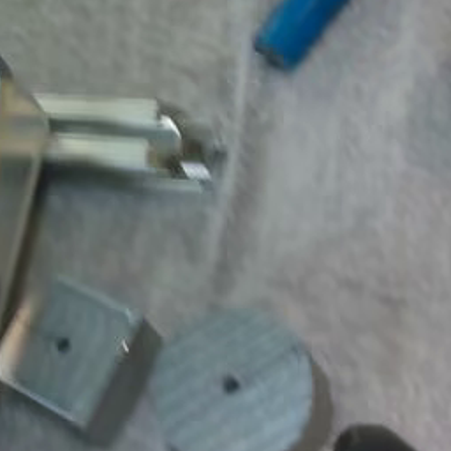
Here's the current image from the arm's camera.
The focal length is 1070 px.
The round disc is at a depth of 0.320 metres.
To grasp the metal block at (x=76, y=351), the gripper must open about 0.048 metres.
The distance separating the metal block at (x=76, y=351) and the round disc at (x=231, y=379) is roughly 0.051 metres.
